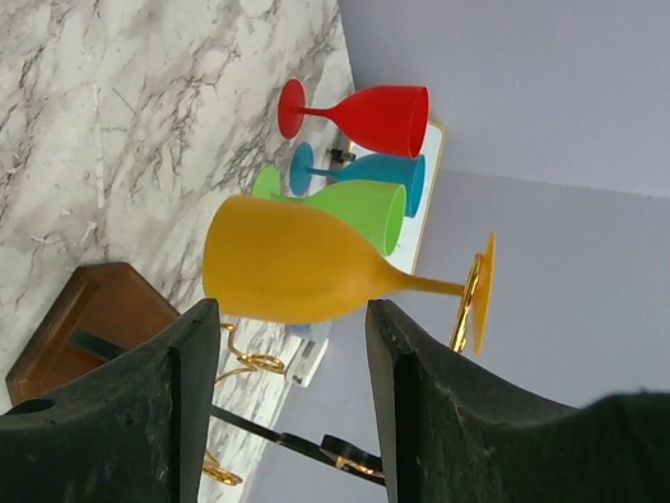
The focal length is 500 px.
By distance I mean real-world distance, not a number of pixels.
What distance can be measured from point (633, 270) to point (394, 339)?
2.920 feet

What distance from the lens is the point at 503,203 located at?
96.4 centimetres

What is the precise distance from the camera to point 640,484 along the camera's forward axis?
0.034m

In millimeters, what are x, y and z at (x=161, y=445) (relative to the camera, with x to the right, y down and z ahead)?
(-30, 33, 85)

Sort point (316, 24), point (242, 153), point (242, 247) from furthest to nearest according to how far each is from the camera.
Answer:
1. point (316, 24)
2. point (242, 153)
3. point (242, 247)

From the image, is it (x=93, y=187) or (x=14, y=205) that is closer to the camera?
(x=14, y=205)

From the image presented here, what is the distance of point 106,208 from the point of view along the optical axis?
37.6cm

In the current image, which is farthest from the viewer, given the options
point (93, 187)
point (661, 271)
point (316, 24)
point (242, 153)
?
point (661, 271)

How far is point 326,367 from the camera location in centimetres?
87.7

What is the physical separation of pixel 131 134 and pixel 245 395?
0.421 meters

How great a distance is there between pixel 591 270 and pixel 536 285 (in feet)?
0.312

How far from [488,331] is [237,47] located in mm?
607

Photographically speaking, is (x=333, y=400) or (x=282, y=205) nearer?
(x=282, y=205)

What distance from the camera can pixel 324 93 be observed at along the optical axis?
2.367ft

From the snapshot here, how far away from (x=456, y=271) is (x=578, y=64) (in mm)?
386

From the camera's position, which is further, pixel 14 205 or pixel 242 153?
pixel 242 153

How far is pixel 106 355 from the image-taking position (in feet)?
0.991

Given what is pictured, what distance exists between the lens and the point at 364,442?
0.802m

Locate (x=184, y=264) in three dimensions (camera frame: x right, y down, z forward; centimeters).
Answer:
(-14.8, 1.2, 48.7)

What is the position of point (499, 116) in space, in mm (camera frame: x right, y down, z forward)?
(278, -228, 851)

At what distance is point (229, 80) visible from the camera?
19.48 inches

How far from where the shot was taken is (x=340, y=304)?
0.981 feet

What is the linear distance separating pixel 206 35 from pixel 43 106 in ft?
0.609
